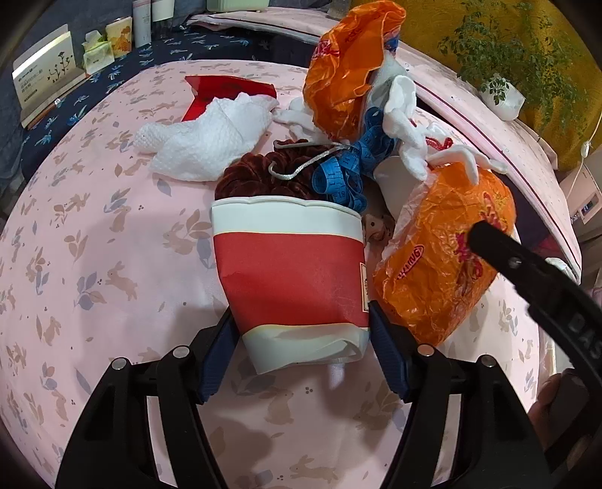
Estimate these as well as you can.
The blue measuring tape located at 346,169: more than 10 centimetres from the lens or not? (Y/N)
Y
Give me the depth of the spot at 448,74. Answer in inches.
20.4 inches
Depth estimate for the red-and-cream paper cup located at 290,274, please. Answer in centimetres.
9.9 centimetres
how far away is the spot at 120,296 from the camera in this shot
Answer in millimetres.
108 millimetres
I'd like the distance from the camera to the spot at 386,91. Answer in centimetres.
12.8 centimetres
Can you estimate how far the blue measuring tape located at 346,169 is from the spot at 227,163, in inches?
3.0 inches
